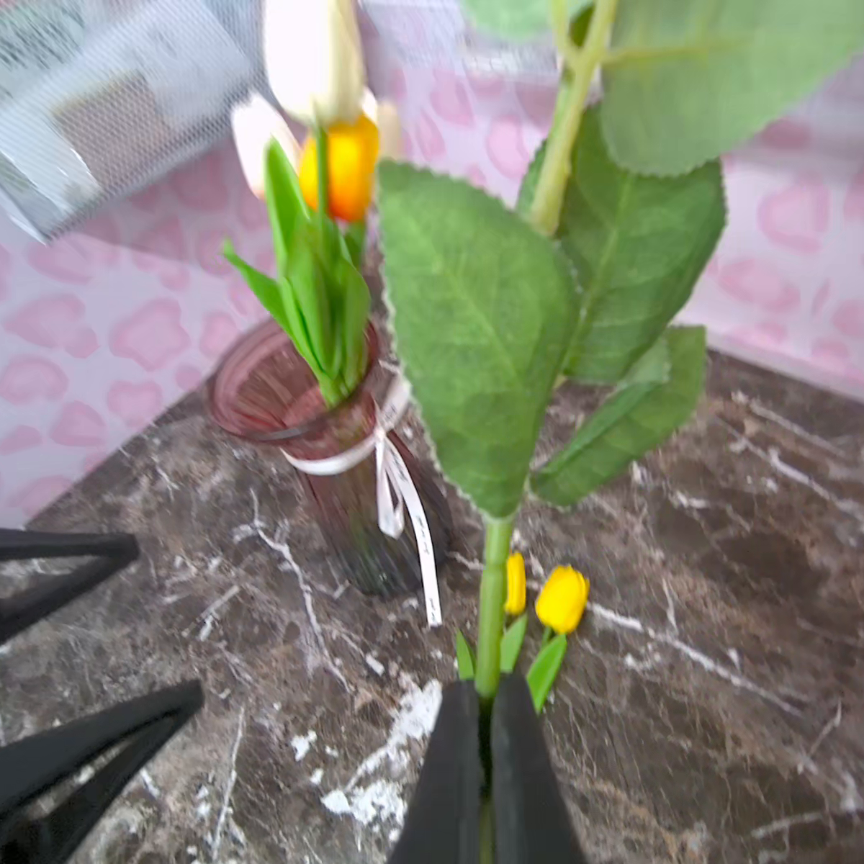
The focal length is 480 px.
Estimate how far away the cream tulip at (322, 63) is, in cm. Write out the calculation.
Actual size: about 3.4 cm
Opposite edges: (265, 63), (363, 63)
Size in the image = 363 - 265 = 98 px
Depth = focal length * actual size / size in the image = 480 * 3.4 / 98 = 16.7 cm
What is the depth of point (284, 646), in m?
0.407
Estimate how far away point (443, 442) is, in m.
0.067
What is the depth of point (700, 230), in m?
0.069
